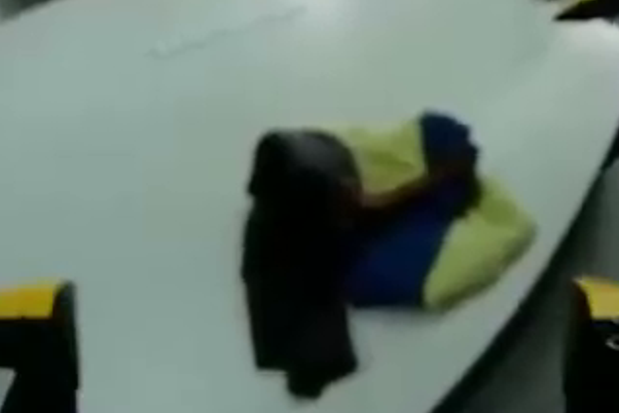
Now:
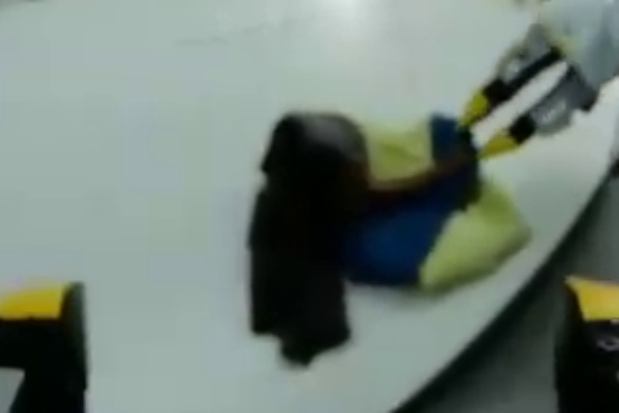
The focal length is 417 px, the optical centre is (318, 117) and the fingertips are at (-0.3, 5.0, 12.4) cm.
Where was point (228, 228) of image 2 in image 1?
[221, 257]
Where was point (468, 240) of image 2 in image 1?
[469, 249]
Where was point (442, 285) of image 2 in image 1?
[446, 300]
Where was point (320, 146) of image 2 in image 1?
[306, 168]
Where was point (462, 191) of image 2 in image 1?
[460, 196]
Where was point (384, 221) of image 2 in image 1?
[381, 235]
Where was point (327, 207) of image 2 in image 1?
[321, 228]
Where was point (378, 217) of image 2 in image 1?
[375, 231]
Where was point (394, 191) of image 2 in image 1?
[388, 205]
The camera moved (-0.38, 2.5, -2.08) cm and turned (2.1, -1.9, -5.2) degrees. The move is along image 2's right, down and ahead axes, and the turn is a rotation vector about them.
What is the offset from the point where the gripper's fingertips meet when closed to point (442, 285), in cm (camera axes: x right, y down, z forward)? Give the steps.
Match in image 1: (446, 300)
Lens distortion: too large to triangulate
Depth ~ 28.9 cm
Right of the camera ~ 9.4 cm
Down from the camera ~ 12.8 cm
Offset = (right, down, depth) - fingertips = (9.4, 12.8, 28.9) - (-0.3, 5.0, 12.4) = (9.7, 7.8, 16.5) cm
Between the fingers? no
